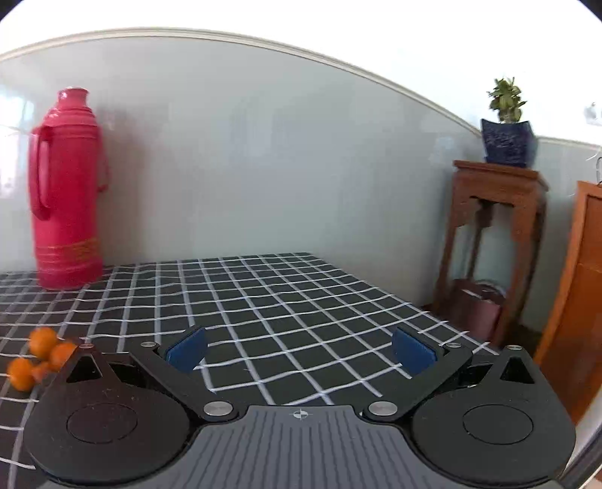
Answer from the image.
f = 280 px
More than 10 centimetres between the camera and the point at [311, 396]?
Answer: yes
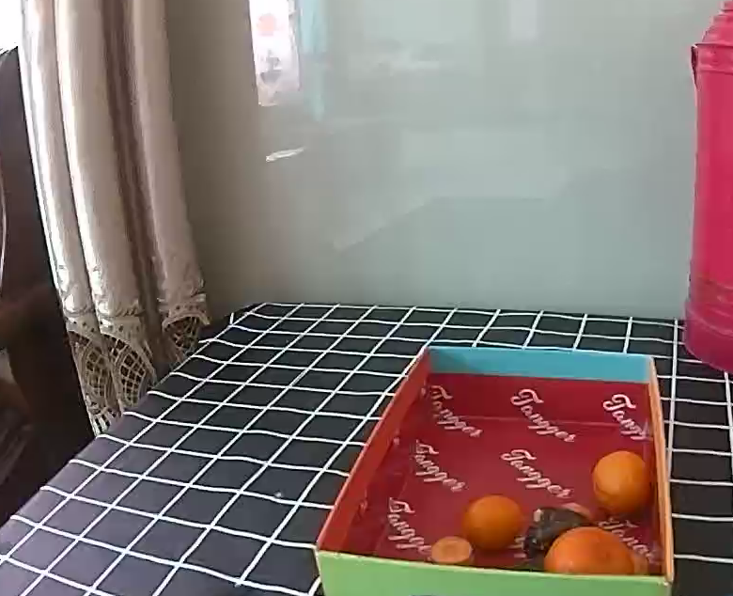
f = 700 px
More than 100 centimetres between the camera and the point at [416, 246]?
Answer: no
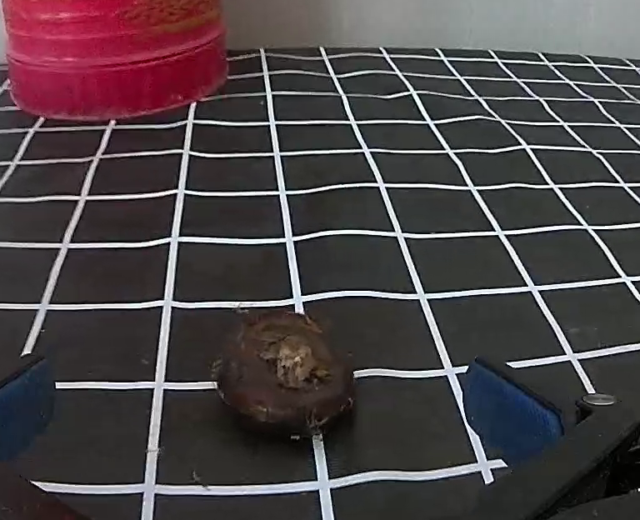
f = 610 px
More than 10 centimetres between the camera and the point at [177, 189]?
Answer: yes
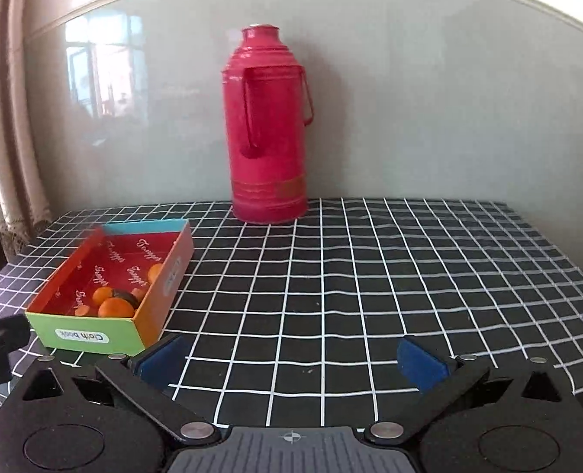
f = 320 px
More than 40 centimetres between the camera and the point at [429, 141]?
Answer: yes
